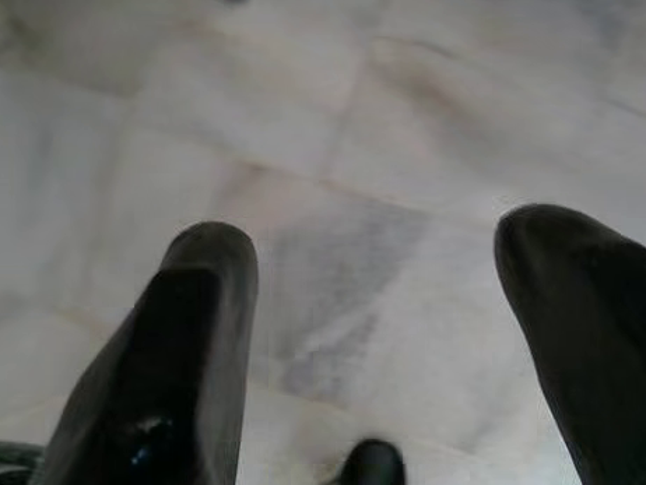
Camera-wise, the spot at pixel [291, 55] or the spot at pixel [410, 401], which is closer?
Going with the spot at pixel [410, 401].
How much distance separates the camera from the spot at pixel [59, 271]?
Roughly 0.747 m.
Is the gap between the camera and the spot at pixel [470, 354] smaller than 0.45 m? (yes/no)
No.
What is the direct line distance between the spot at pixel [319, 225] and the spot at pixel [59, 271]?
Around 0.356 m.
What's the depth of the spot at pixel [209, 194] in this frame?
Estimated at 0.726 m.
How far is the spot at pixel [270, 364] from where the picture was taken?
It's 0.664 m away.
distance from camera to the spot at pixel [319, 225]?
Estimated at 0.686 m.
